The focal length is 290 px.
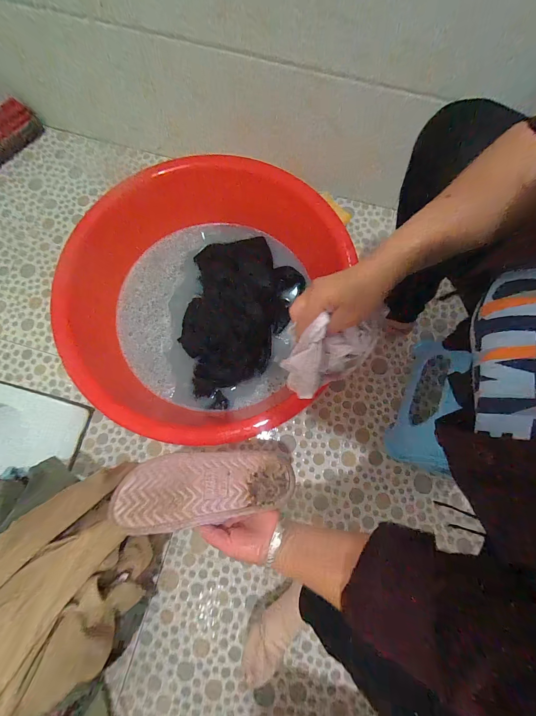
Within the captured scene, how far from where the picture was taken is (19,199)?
740 millimetres

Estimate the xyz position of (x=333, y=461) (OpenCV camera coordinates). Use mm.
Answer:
(142, 224, 625)

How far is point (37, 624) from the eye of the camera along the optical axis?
1.119 ft

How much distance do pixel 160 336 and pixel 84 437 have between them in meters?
0.283

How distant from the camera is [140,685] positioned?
527 mm

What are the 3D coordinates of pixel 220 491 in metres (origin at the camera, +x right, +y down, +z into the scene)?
(-0.062, 0.177, 0.380)

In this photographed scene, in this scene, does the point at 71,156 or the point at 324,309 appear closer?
the point at 324,309

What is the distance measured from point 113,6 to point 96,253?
0.416 m

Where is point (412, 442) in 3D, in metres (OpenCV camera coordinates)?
(0.314, 0.184, 0.624)

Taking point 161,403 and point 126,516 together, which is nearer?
point 126,516

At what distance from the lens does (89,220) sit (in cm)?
58.0

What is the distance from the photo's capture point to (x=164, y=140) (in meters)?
0.835

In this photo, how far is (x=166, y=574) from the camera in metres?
0.572

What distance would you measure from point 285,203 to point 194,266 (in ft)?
0.804

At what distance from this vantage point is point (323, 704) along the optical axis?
1.719ft

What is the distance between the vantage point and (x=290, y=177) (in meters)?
0.575

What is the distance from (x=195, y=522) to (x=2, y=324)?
27.10 inches

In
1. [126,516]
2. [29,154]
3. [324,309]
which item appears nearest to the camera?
[324,309]

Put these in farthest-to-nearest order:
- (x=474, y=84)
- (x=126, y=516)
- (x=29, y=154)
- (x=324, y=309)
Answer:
(x=29, y=154)
(x=474, y=84)
(x=126, y=516)
(x=324, y=309)

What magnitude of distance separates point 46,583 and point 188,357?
0.400 metres

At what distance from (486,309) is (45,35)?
0.985m

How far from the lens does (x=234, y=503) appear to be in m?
0.372

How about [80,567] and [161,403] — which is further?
[161,403]
